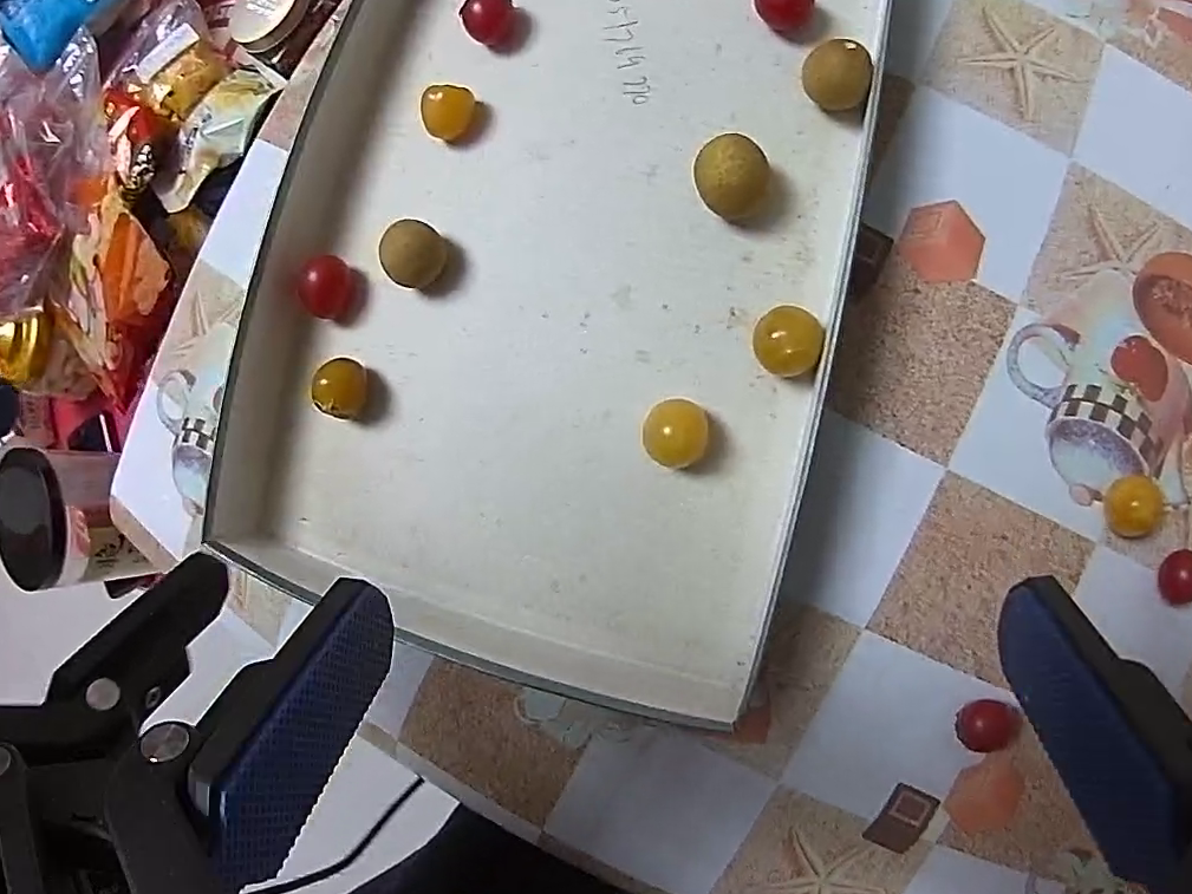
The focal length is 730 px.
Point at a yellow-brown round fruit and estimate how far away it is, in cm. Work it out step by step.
Pixel: (727, 171)
Edge pixels: (713, 138), (751, 213)
Size in the image = √((751 - 713)² + (213 - 138)²) = 84 px
Real size ≈ 2.8 cm
Distance from the camera = focal length × real size / size in the image = 730 × 2.8 / 84 = 24.3 cm
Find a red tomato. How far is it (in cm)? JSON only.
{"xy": [786, 1], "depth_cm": 23.8}
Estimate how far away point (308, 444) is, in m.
0.259
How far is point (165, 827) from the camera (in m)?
0.051
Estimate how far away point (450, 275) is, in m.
0.258
